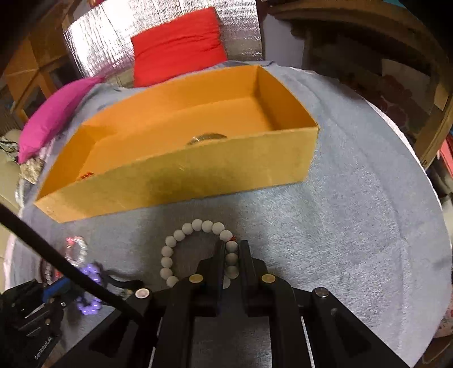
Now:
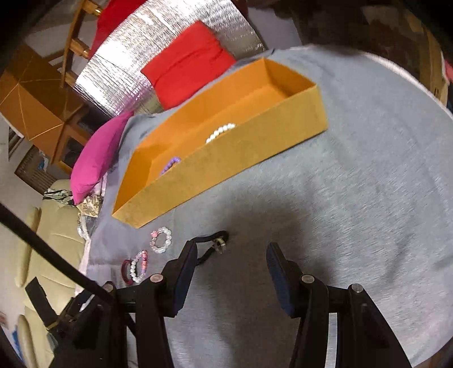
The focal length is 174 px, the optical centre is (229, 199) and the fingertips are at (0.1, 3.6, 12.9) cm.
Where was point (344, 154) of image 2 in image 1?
[314, 223]
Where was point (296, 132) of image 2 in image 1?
[266, 173]
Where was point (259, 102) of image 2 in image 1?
[234, 111]
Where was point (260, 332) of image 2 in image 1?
out of view
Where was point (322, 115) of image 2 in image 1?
[306, 164]
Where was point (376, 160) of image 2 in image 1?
[350, 242]
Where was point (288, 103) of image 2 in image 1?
[273, 135]
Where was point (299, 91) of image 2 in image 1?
[292, 126]
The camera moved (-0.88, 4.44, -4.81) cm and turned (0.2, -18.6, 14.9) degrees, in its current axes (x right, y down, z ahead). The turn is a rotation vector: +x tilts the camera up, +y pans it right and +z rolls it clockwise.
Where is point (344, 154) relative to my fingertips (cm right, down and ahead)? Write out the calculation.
Match in image 1: (314, 223)
Lens distortion: too large to triangulate
Depth by eye ≈ 15.2 cm
Right of the camera ≈ 12.3 cm
Down from the camera ≈ -4.8 cm
From the fingertips = (right, down, depth) − fingertips = (12.3, -4.8, 15.2) − (0.1, 3.6, 12.9) = (12.2, -8.4, 2.3) cm
Would the fingertips close on that exact spot? no
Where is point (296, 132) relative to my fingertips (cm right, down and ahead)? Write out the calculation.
Match in image 1: (266, 173)
Lens distortion: too large to triangulate
Depth by eye ≈ 17.5 cm
Right of the camera ≈ 7.5 cm
Down from the camera ≈ -7.5 cm
From the fingertips = (right, down, depth) − fingertips = (7.5, -7.5, 17.5) − (0.1, 3.6, 12.9) = (7.4, -11.1, 4.6) cm
Would the fingertips close on that exact spot? no
